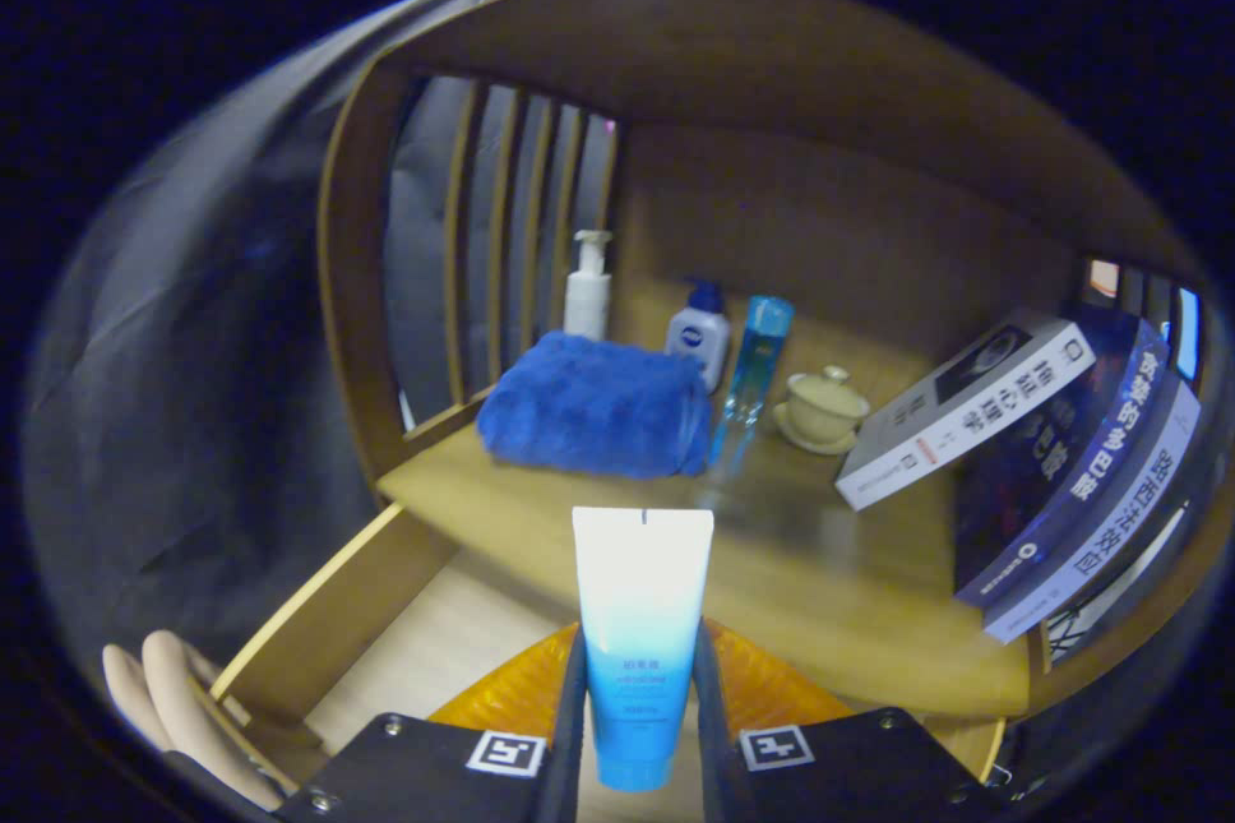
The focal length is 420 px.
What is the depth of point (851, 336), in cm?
36.7
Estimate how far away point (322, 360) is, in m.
0.477
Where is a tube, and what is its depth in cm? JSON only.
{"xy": [641, 546], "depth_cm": 11.3}
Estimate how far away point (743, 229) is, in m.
0.344
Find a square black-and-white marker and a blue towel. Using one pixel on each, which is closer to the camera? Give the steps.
Square black-and-white marker: at (771, 748), depth ~ 6.0 cm
Blue towel: at (596, 406), depth ~ 27.5 cm
Compare the depths: 6.0 < 27.5
Closer to the camera: square black-and-white marker
